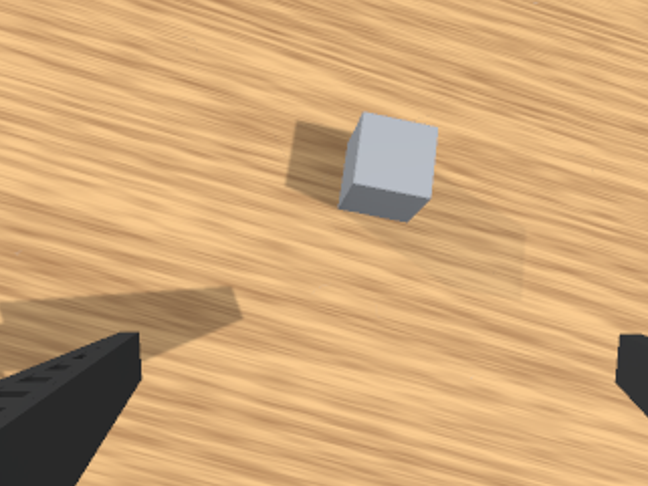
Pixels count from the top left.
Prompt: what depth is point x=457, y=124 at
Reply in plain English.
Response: From where the picture was taken, point x=457, y=124 is about 273 mm away.

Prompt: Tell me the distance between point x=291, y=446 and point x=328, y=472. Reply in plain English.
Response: The estimated distance from point x=328, y=472 to point x=291, y=446 is 17 mm.

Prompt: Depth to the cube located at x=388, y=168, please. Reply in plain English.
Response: The cube located at x=388, y=168 has a depth from the camera of 228 mm.

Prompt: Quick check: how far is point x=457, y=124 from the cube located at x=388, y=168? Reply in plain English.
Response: The real-world distance between point x=457, y=124 and the cube located at x=388, y=168 is approximately 62 mm.

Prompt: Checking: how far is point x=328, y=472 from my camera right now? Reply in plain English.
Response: The scene depth at point x=328, y=472 is 223 mm.

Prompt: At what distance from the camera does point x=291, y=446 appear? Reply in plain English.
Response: Point x=291, y=446 lies at roughly 224 mm from the camera.

